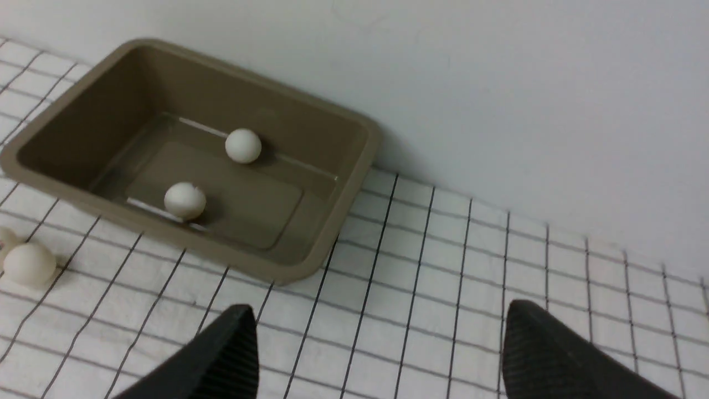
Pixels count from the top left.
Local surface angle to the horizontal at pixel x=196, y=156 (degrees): 0
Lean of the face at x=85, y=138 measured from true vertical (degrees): 11
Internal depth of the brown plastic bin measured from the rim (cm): 9
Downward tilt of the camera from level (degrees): 51
